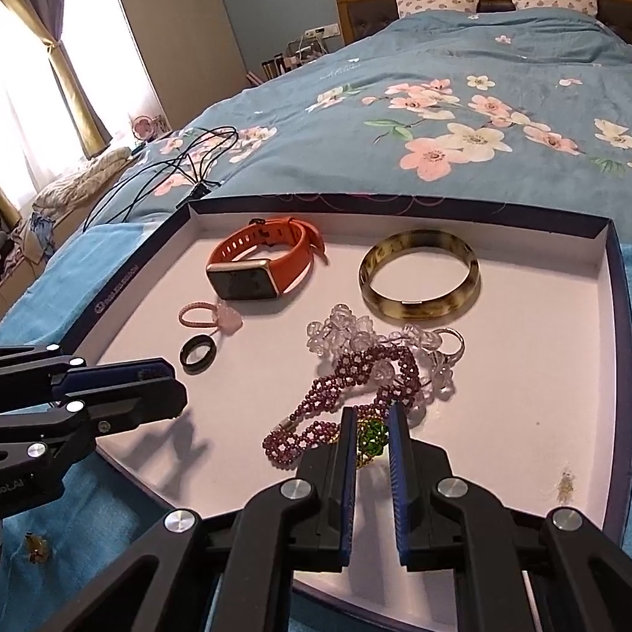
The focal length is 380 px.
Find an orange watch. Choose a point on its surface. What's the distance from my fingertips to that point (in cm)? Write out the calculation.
Where the fingertips would meet: pixel (372, 429), depth ≈ 12.9 cm
Orange watch: pixel (237, 280), depth ≈ 19.7 cm
Ahead = object depth − fingertip depth = 19.7 − 12.9 = 6.8 cm
Right of the fingertips ≈ -7.4 cm
Down from the fingertips ≈ -6.2 cm
Straight-line distance = √(ahead² + right² + down²) = √(6.8² + (-7.4)² + (-6.2)²) = 11.8 cm
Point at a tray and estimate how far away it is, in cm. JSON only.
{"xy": [541, 414], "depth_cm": 13.2}
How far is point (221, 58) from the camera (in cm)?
201.1
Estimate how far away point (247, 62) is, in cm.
219.1
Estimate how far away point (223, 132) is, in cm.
86.0
